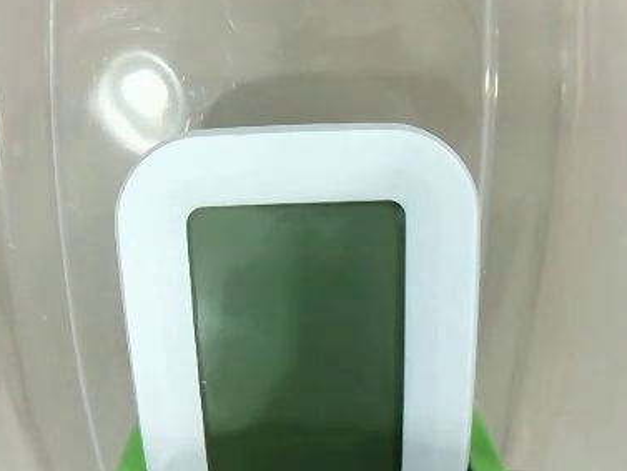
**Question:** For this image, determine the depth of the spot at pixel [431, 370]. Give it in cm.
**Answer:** 10.5 cm

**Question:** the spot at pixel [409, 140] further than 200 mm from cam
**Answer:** No

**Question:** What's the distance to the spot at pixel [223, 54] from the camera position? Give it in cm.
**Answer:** 14.6 cm

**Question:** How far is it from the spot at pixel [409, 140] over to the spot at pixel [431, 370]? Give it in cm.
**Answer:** 4.0 cm

